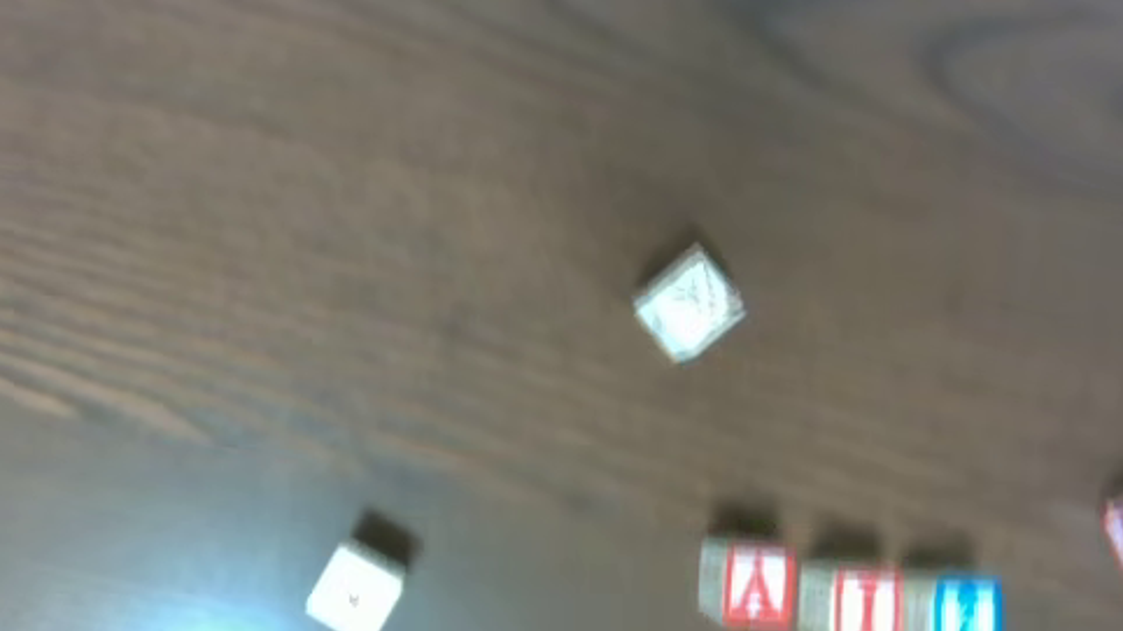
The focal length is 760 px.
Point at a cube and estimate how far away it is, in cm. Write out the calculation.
Pixel: (690, 308)
Opposite edges: (654, 334), (725, 277)
Size in the image = sqrt((725 - 654)^2 + (334 - 277)^2) = 91 px
Actual size: about 3.8 cm
Depth = focal length * actual size / size in the image = 760 * 3.8 / 91 = 31.7 cm
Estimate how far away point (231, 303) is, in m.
0.341
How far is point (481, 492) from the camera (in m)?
0.344
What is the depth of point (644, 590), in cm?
34.7
